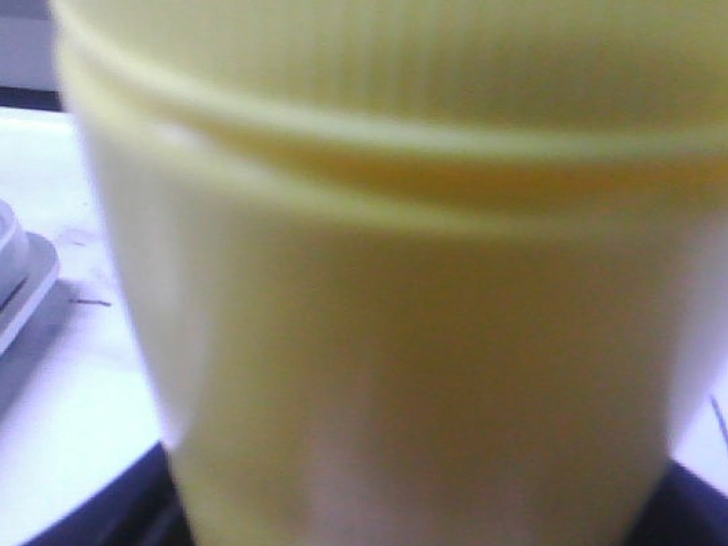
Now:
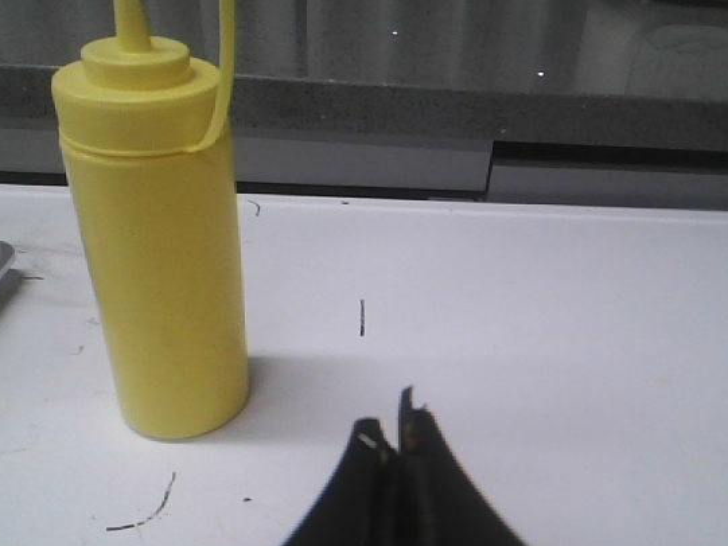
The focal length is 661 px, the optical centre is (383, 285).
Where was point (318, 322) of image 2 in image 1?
hidden
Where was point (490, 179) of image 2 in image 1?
out of view
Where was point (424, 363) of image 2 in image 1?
out of view
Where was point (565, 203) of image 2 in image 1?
out of view
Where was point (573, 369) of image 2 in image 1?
out of view
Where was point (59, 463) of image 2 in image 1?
out of view
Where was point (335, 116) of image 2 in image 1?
hidden
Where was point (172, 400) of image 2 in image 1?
out of view
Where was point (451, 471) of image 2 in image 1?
on the gripper
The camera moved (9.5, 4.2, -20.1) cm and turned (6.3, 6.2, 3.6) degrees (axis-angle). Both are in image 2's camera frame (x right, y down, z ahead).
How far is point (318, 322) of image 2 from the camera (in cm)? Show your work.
Same point in image 1: hidden, so can't triangulate
Depth ≈ 39.6 cm
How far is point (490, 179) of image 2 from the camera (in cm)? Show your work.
Same point in image 1: out of view, so can't triangulate
Depth ≈ 54.0 cm
